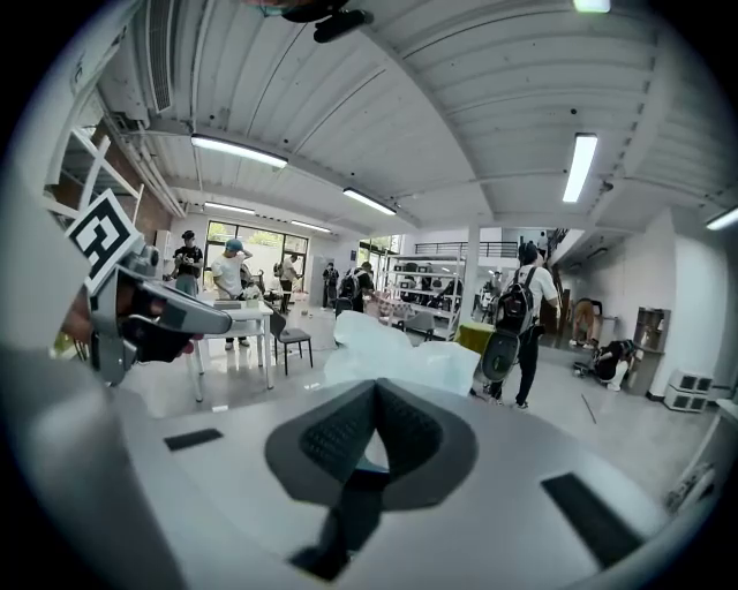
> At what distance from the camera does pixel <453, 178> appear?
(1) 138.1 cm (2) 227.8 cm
(2)
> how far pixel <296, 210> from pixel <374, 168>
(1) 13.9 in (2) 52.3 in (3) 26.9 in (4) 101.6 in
(4)
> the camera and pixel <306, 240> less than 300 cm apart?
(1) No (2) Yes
(1)
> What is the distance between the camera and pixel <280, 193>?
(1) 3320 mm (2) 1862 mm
(1)
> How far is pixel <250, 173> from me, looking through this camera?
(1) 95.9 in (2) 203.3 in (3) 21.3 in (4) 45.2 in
(1)
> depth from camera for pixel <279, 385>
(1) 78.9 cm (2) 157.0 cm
(2)
